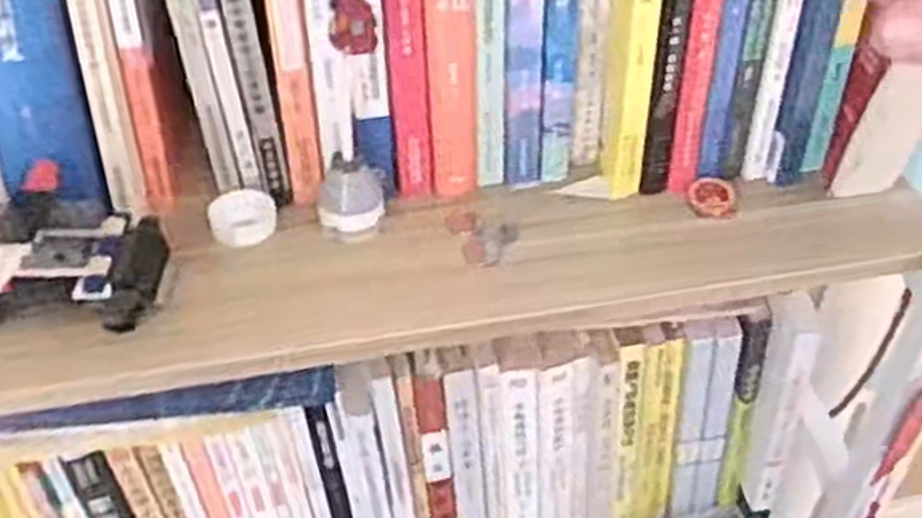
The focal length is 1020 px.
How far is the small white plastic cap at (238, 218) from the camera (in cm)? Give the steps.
Edge pixels: (207, 217), (277, 217)
True size ≈ 3.4 cm
Size in the image = 277 - 207 = 70 px
Distance from the camera = focal length × true size / size in the image = 1020 × 3.4 / 70 = 49.5 cm
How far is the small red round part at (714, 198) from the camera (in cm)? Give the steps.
Edge pixels: (685, 198), (738, 198)
True size ≈ 2.8 cm
Size in the image = 738 - 685 = 53 px
Distance from the camera = focal length × true size / size in the image = 1020 × 2.8 / 53 = 53.9 cm
